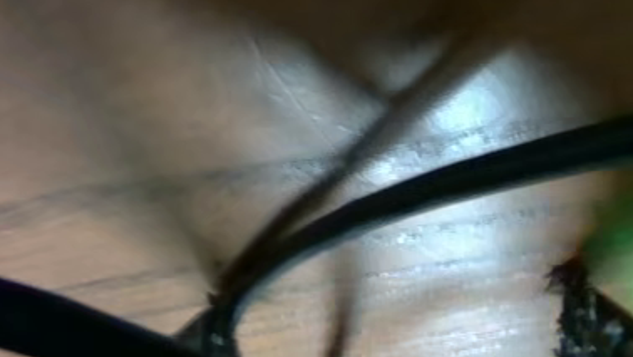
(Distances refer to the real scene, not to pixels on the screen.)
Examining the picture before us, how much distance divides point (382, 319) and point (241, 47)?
64 millimetres

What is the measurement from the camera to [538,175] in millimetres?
71

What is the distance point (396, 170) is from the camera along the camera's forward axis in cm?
7.5

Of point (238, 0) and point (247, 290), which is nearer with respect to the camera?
point (238, 0)

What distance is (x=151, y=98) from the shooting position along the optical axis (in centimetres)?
6.8

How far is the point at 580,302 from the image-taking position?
8.8 centimetres

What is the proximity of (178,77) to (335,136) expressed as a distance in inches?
0.80

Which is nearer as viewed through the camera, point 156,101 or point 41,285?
point 156,101

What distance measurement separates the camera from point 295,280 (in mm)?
96

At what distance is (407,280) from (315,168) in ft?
0.10

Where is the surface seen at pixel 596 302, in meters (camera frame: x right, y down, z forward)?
(0.046, 0.021, 0.086)

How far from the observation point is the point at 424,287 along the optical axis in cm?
9.6

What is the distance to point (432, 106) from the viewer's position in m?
0.07

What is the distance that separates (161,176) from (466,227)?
0.04m

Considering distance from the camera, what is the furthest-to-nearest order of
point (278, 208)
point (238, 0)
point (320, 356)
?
point (320, 356) > point (278, 208) > point (238, 0)

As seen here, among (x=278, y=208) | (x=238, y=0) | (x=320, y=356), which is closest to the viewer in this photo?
(x=238, y=0)

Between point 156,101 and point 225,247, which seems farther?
point 225,247

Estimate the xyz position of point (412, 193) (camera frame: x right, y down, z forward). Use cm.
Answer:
(1.4, 0.2, 7.7)

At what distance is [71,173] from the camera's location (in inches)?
3.13

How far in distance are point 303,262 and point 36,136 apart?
4.2cm

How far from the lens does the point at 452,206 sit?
8.0 centimetres

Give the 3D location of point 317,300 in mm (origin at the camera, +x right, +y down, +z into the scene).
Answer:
(0, 22, 101)
